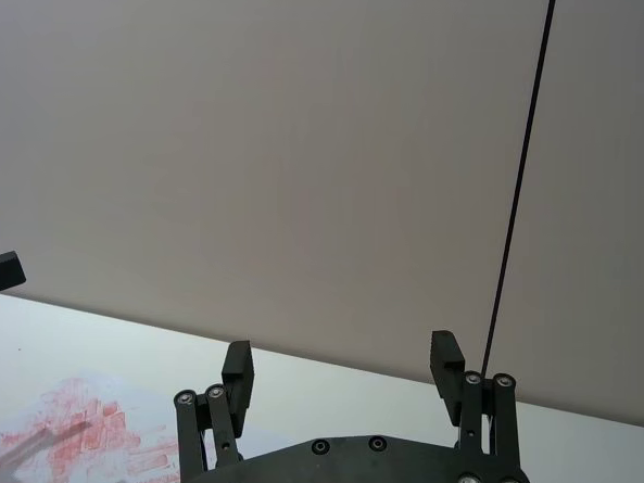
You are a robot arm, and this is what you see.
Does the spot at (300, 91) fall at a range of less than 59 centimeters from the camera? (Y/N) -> Y
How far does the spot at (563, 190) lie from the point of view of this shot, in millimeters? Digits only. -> 335
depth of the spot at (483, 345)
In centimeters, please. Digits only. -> 41
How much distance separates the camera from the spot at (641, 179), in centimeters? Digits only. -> 31
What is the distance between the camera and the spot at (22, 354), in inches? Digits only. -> 19
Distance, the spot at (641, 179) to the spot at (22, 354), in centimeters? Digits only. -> 63
